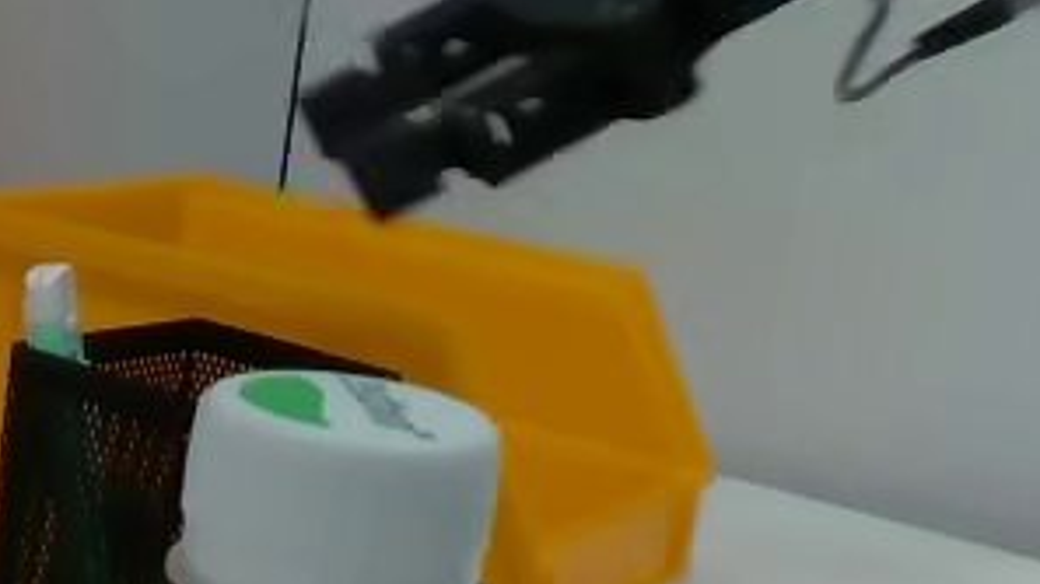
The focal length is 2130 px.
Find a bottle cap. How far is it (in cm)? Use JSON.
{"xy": [337, 491], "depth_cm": 20.5}
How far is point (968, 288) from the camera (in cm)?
90.6
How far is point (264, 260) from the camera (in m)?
0.742
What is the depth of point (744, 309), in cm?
93.8
